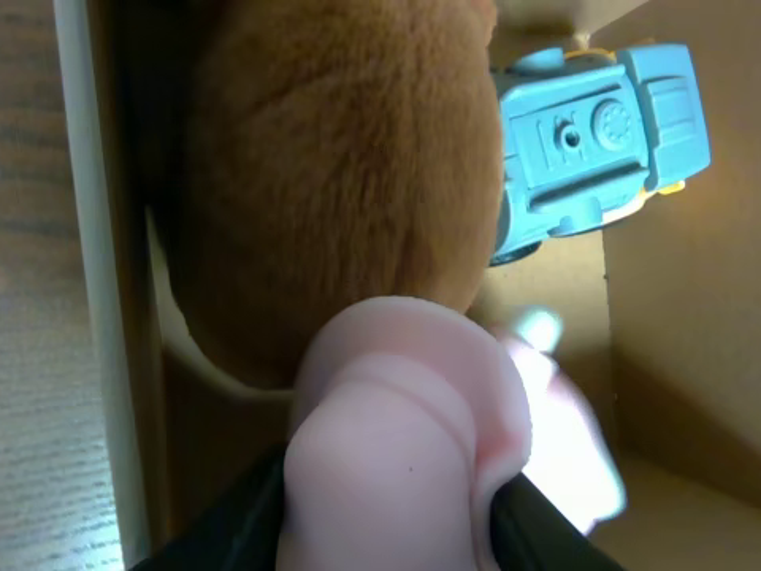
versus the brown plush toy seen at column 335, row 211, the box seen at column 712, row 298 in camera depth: farther
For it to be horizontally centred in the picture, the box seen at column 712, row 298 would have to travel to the left.
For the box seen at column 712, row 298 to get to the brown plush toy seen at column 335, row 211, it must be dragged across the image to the left.
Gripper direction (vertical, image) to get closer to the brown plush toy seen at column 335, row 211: up.
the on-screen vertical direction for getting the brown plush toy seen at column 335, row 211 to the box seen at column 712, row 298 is down
